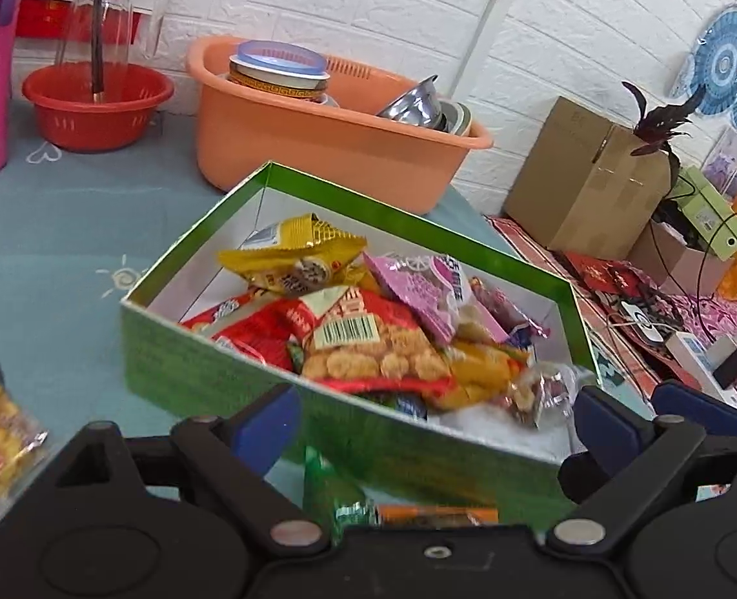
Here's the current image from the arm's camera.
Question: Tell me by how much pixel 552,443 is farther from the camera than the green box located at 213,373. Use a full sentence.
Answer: Pixel 552,443 is more remote from the camera than the green box located at 213,373 by 2.2 in.

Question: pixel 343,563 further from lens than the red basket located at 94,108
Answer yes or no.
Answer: No

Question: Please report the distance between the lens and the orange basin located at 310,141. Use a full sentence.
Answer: The picture puts the orange basin located at 310,141 at a depth of 15.9 in.

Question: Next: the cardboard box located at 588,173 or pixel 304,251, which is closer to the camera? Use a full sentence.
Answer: Of the cardboard box located at 588,173 and pixel 304,251, the shallower in depth is pixel 304,251.

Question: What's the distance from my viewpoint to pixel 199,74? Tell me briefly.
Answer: Pixel 199,74 lies at roughly 14.0 in from the camera.

